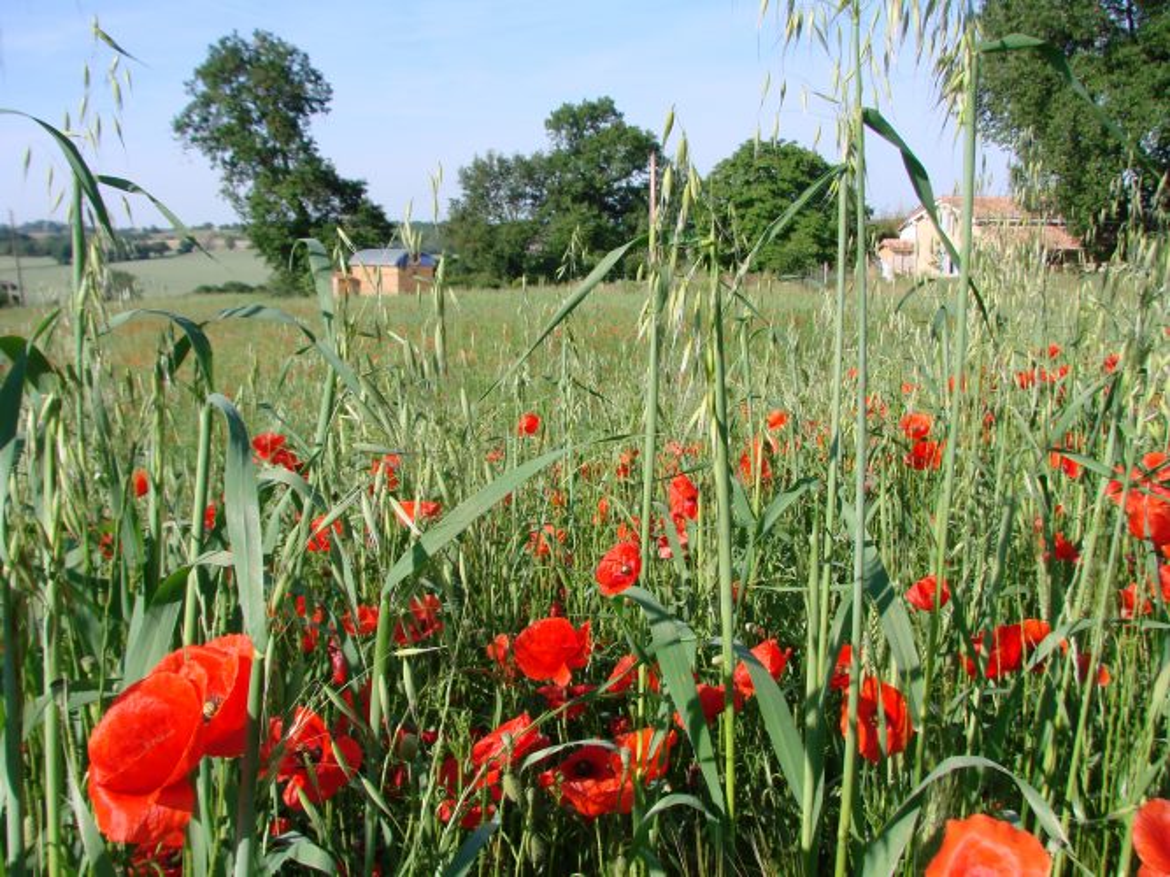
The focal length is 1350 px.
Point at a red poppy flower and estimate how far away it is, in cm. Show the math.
Pixel: (218, 688)
Edges: (209, 641), (230, 756)
Size in the image = sqrt((230 - 209)^2 + (756 - 641)^2) = 117 px
Real size ≈ 6.3 cm
Depth = focal length * real size / size in the image = 1350 * 6.3 / 117 = 72.7 cm
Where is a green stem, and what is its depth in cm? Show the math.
Pixel: (955, 388)
Edges: (918, 783), (970, 9)
Size in the image = sqrt((970 - 918)^2 + (783 - 9)^2) = 776 px
Real size ≈ 49.5 cm
Depth = focal length * real size / size in the image = 1350 * 49.5 / 776 = 86.1 cm
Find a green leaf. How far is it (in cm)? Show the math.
Pixel: (244, 523)
Edges: (225, 397), (260, 651)
Size in the image = sqrt((260 - 225)^2 + (651 - 397)^2) = 256 px
Real size ≈ 13.8 cm
Depth = focal length * real size / size in the image = 1350 * 13.8 / 256 = 72.8 cm
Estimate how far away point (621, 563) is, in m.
1.112
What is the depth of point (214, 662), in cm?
72.6
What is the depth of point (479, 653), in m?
1.261
